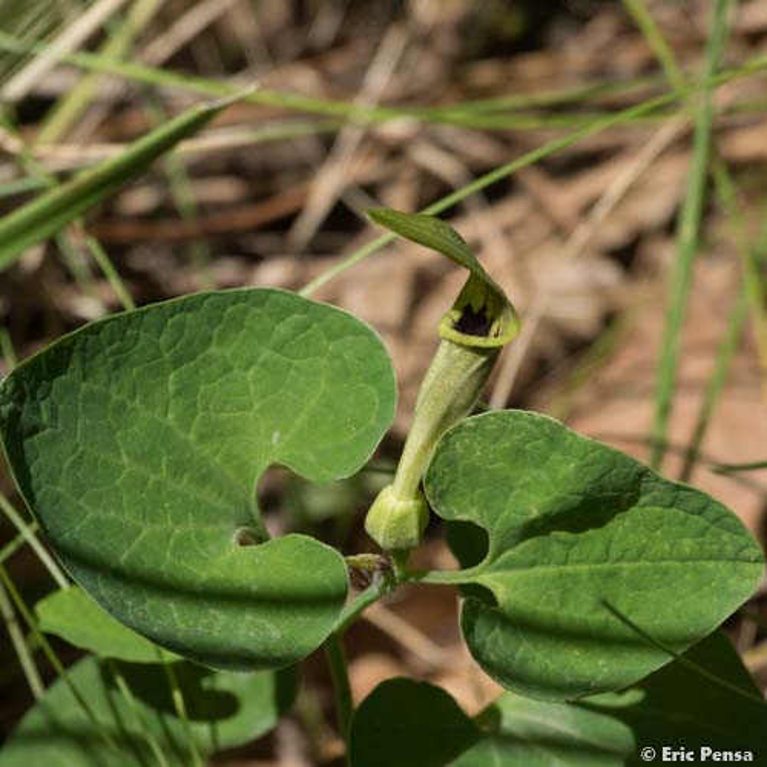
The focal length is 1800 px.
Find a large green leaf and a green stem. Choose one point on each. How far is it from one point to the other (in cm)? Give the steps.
Large green leaf: at (94, 628), depth ≈ 20.1 cm
Green stem: at (339, 681), depth ≈ 19.8 cm
Difference in the image plane ≈ 2.8 cm
Depth difference = 20.1 − 19.8 = 0.3 cm
Distance = √(difference in the image plane² + depth difference²) = √(2.8² + 0.3²) = 2.8 cm
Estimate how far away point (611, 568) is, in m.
0.181
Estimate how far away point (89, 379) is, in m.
0.180
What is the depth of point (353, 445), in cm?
18.4
